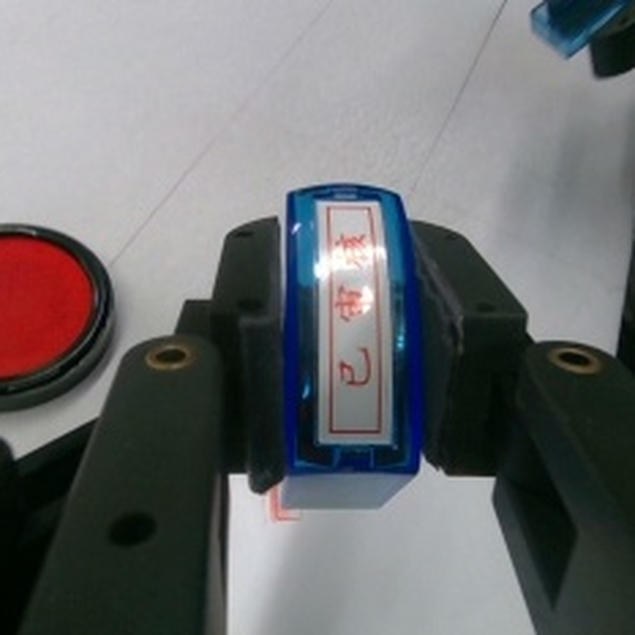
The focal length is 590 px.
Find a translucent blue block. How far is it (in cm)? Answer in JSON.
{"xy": [352, 393], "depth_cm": 8.6}
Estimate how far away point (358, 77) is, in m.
0.315
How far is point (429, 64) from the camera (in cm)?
33.3
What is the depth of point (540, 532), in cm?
7.5
